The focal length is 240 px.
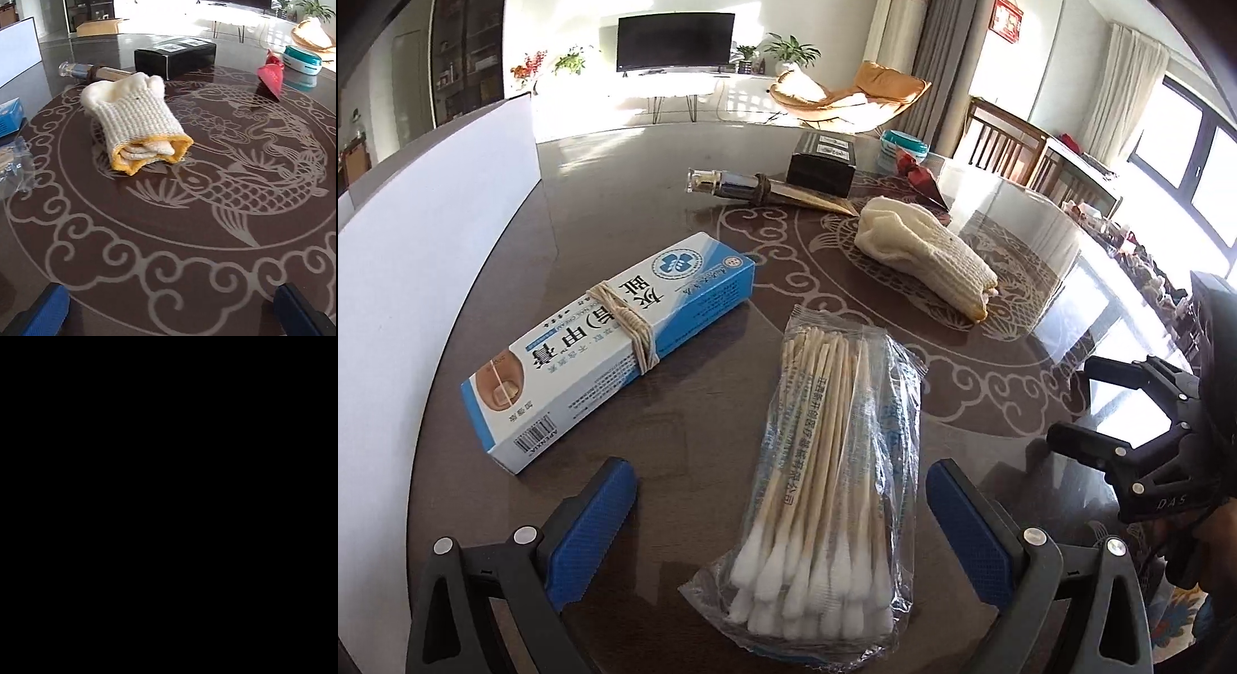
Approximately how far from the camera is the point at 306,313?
7.0 cm

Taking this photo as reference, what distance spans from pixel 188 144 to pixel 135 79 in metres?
0.076

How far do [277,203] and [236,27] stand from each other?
2682mm

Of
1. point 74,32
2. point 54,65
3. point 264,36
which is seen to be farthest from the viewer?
point 74,32

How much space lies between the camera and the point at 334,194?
153mm

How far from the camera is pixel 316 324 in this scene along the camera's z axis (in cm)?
6.2

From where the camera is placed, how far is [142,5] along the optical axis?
2470 millimetres

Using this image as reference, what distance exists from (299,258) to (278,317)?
4.0 centimetres

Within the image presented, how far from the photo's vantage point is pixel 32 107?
0.258m

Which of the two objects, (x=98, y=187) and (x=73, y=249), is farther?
(x=98, y=187)

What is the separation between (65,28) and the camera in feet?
11.518

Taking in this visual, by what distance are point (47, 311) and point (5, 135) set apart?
20.9 cm

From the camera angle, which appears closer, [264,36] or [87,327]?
[87,327]

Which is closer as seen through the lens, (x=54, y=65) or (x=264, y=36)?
(x=54, y=65)

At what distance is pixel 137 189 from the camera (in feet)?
0.510

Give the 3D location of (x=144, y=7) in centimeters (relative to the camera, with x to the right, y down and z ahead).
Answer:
(-27.7, -196.4, 247.4)

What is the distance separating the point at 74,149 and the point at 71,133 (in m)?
0.025

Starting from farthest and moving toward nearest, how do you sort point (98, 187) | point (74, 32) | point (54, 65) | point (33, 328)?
1. point (74, 32)
2. point (54, 65)
3. point (98, 187)
4. point (33, 328)

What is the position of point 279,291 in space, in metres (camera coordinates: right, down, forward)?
(0.053, 0.056, 0.094)

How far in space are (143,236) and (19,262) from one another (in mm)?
78

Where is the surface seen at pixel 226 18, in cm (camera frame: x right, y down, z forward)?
(59.7, -163.5, 220.4)

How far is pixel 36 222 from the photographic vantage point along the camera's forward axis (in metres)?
0.138

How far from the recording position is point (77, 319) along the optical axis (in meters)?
0.095
